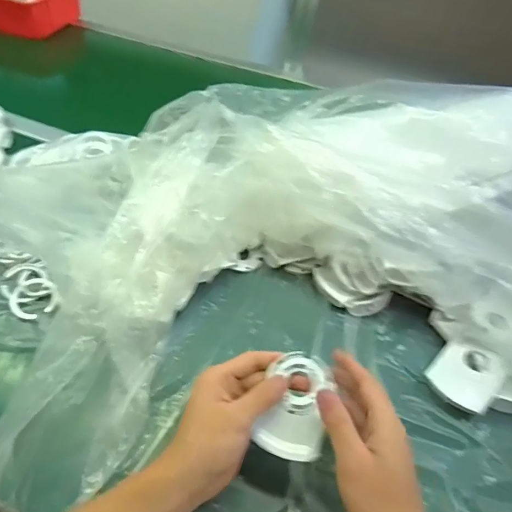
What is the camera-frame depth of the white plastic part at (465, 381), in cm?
43.9
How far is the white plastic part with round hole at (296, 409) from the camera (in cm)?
36.2
